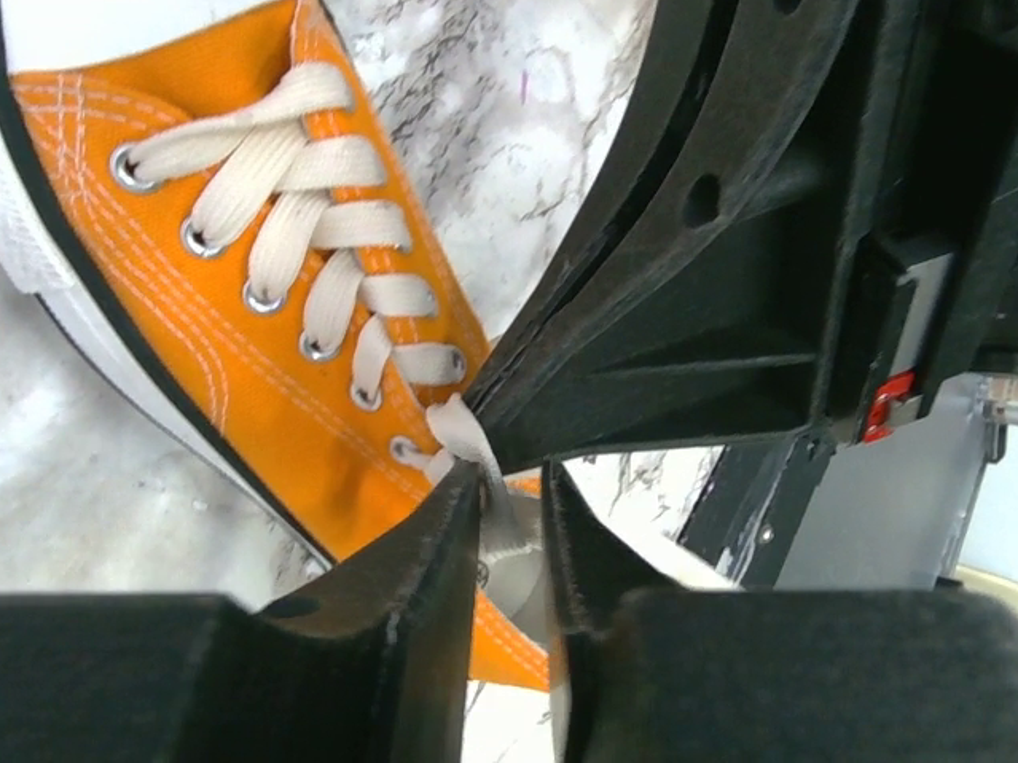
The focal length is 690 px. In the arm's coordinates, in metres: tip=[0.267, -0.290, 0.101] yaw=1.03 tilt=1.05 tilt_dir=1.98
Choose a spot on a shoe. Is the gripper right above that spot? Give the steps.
Shoe: pixel (187, 193)
Spot straight below the gripper: (405, 453)
Offset right in the picture ≈ -0.049 m
Offset up in the picture ≈ 0.059 m
Picture right, in the arm's axes = (cos(yaw), sin(yaw)) = (cos(1.03), sin(1.03)) = (0.515, 0.857)
Picture up, in the arm's axes = (-sin(yaw), cos(yaw)) = (-0.857, 0.515)
Move = offset right * picture right + offset up * picture up = -0.049 * (0.515, 0.857) + 0.059 * (-0.857, 0.515) = (-0.076, -0.012) m
Goal = tip + move = (0.267, -0.290) + (-0.076, -0.012) = (0.191, -0.302) m
Distance to move = sqrt((-0.076)^2 + (-0.012)^2) = 0.077 m
Lined up (within 0.02 m)? 0.077 >= 0.02, so no
